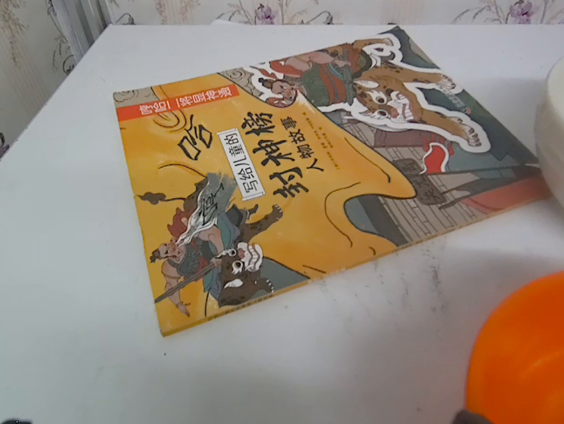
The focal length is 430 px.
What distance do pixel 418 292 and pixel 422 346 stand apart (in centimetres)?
2.7

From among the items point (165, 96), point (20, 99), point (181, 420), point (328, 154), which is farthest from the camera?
point (20, 99)

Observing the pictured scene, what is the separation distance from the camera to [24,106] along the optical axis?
0.391m

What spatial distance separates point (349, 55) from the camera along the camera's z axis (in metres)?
0.333

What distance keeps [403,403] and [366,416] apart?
0.054 ft

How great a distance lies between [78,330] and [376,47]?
27.7 centimetres

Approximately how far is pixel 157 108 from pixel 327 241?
14.7cm

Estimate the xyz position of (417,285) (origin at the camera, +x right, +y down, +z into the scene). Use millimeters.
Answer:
(66, 33, 223)

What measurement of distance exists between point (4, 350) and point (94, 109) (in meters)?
0.192

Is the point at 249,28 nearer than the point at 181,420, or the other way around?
the point at 181,420

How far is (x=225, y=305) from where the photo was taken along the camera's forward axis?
21.4cm

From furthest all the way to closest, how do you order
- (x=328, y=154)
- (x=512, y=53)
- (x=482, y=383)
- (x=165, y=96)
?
(x=512, y=53)
(x=165, y=96)
(x=328, y=154)
(x=482, y=383)

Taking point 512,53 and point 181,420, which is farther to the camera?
point 512,53

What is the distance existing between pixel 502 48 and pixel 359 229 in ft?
0.727

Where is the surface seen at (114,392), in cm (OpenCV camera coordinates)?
(-7.6, 7.6, 19.3)

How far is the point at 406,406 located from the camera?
18.7cm

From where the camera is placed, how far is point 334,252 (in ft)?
0.756

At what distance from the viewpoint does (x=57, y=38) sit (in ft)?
1.402

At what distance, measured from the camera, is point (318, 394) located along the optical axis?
19.1 centimetres

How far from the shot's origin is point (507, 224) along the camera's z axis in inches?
9.62

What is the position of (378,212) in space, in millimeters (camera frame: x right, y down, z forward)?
(52, 0, 246)

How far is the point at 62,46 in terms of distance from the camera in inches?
17.19

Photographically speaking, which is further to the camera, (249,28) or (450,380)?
(249,28)
